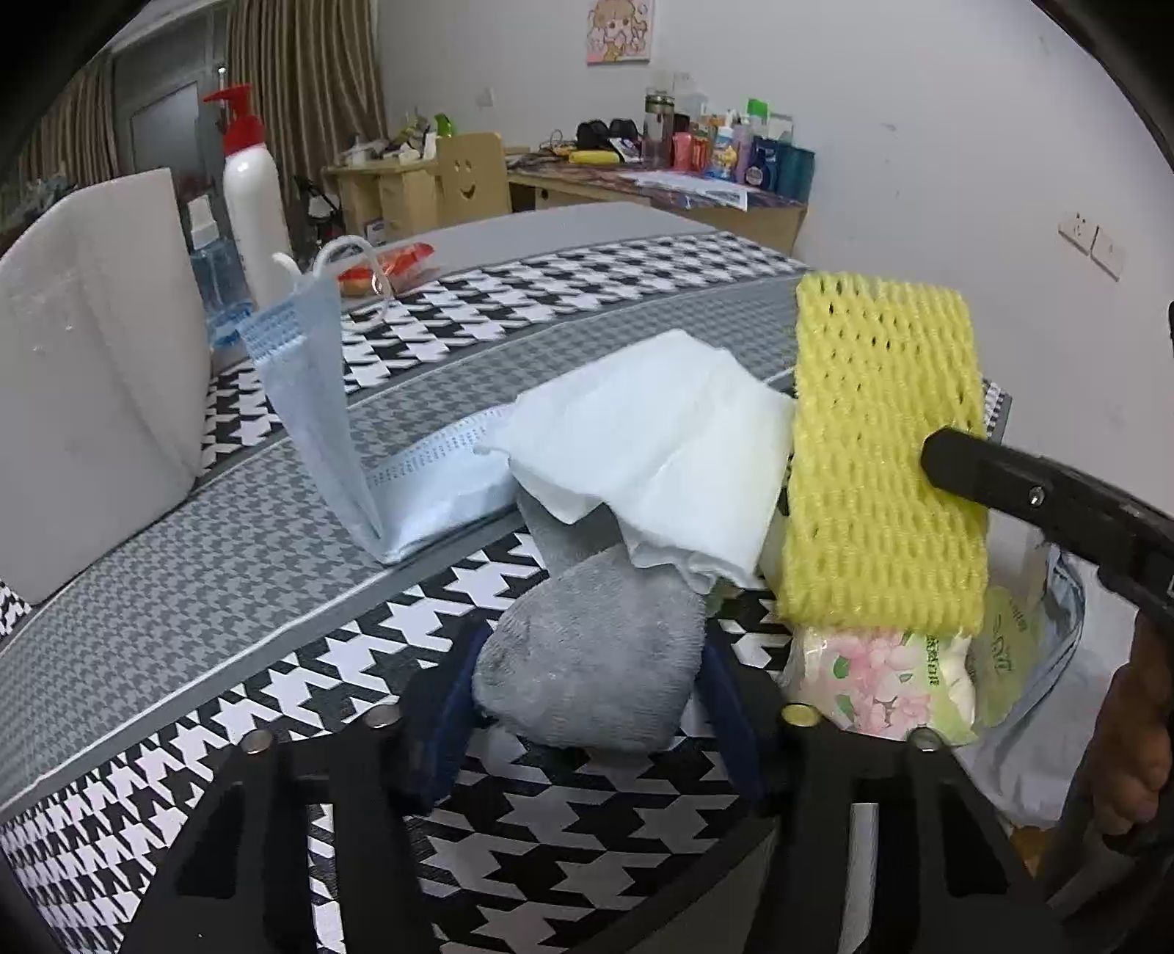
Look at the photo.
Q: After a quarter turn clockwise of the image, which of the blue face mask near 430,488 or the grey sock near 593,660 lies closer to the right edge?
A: the blue face mask
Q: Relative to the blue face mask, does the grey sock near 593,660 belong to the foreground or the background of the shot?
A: the foreground
